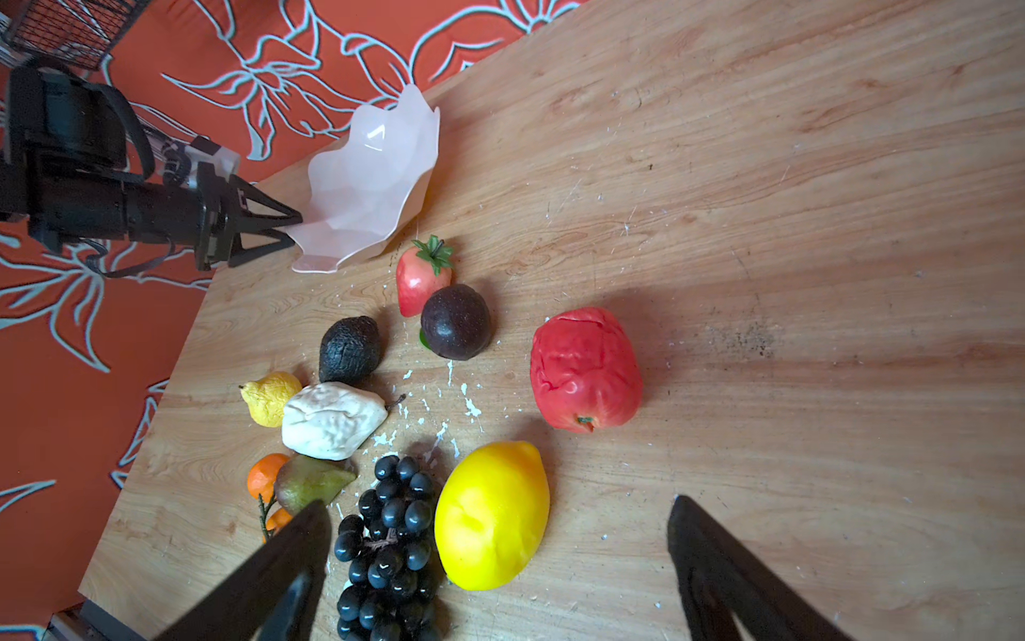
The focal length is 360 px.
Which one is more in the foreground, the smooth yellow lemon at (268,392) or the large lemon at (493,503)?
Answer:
The large lemon.
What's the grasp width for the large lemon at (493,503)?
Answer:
Approx. 70mm.
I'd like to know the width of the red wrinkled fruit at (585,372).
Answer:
Approx. 65mm.
